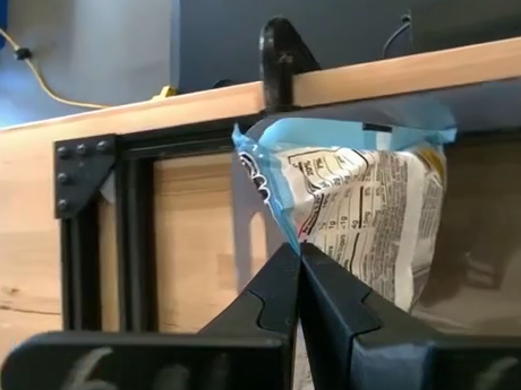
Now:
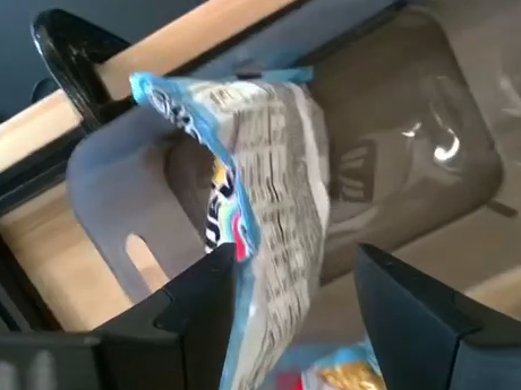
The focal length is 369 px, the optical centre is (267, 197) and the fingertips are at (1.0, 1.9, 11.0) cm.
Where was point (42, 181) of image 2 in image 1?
[208, 145]
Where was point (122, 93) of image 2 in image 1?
[305, 101]
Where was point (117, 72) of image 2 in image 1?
[305, 85]
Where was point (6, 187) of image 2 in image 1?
[180, 138]
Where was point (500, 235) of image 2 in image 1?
out of view
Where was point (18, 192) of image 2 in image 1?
[187, 146]
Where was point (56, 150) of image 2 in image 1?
[229, 126]
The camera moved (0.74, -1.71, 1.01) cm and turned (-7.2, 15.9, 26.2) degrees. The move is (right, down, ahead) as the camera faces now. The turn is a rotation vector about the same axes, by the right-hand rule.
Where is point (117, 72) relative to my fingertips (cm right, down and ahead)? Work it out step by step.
Match in image 1: (305, 85)
Lens distortion: small
With the camera's turn undone = (305, 85) rotated by (7.2, -15.9, -26.2) degrees = (135, 48)
Shift in y = 48 − 72 = -24 px
Pixels from centre = 48 − 197 = -149 px
Depth = (focal length × move down − pixels from centre × move ahead) ÷ shift = (369 × (-1.71) − (-149) × 1.01) ÷ (-24) = (-630.99 − (-150.49)) ÷ (-24) = -480.5 ÷ (-24) = 20.0 cm
Right of the camera = (x − centre x) × depth ÷ focal length = (117 − 267) × 20.0 ÷ 369 = -8.1 cm
Down from the camera = (y − centre y) × depth ÷ focal length = (72 − 197) × 20.0 ÷ 369 = -6.8 cm
From the fingertips = (right, down, depth) − fingertips = (-8.1, -6.8, 20.0) − (1.0, 1.9, 11.0) = (-9.1, -8.7, 9.0) cm
If I closed now, would that point be between the fingertips? no
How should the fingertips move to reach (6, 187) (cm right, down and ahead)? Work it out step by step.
Match in image 1: (180, 138)
Lens distortion: small
With the camera's turn undone = (180, 138) rotated by (7.2, -15.9, -26.2) degrees = (29, 157)
Shift in y = 157 − 187 = -30 px
Pixels from centre = 157 − 197 = -40 px
Depth = (focal length × move down − pixels from centre × move ahead) ÷ shift = (369 × (-1.71) − (-40) × 1.01) ÷ (-30) = (-630.99 − (-40.4)) ÷ (-30) = -590.59 ÷ (-30) = 19.7 cm
Right of the camera ≈ -14.1 cm
Down from the camera ≈ -0.6 cm
From the fingertips = (right, down, depth) − fingertips = (-14.1, -0.6, 19.7) − (1.0, 1.9, 11.0) = (-15.1, -2.5, 8.7) cm
If I closed now, would that point be between the fingertips? no
